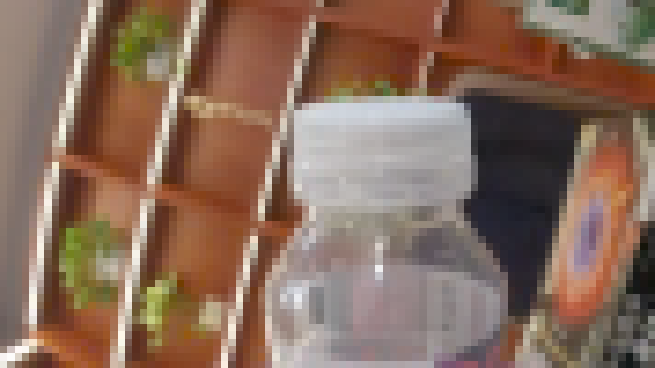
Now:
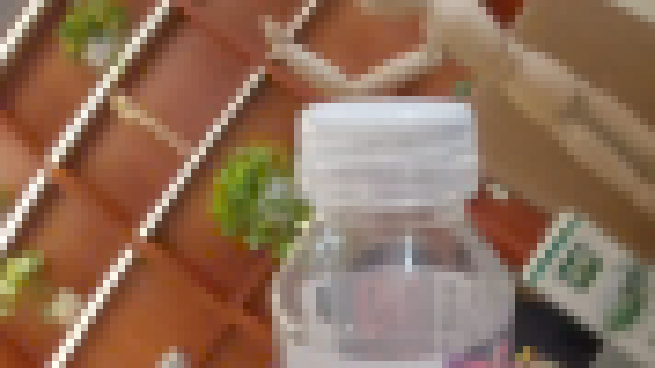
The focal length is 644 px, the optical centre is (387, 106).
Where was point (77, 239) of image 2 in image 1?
[202, 246]
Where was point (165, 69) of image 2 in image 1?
[226, 56]
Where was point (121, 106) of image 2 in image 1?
[197, 106]
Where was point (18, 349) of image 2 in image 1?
out of view
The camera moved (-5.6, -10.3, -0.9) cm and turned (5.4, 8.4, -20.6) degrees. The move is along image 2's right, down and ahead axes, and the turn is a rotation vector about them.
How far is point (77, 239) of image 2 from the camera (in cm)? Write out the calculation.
In image 1: (202, 246)
Lens distortion: too large to triangulate
Depth ≈ 234.3 cm
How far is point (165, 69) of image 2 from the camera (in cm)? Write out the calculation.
In image 1: (226, 56)
Lens distortion: too large to triangulate
Depth ≈ 243.3 cm
